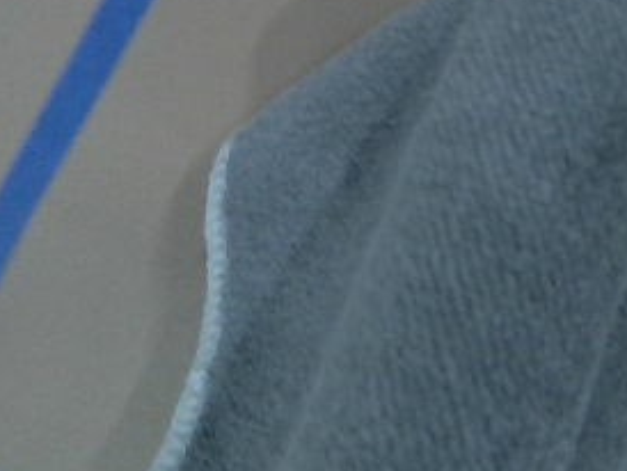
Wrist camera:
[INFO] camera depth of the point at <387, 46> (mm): 210
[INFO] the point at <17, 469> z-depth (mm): 261
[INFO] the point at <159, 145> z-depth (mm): 232
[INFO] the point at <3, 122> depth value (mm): 238
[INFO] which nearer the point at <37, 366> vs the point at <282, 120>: point at <282, 120>
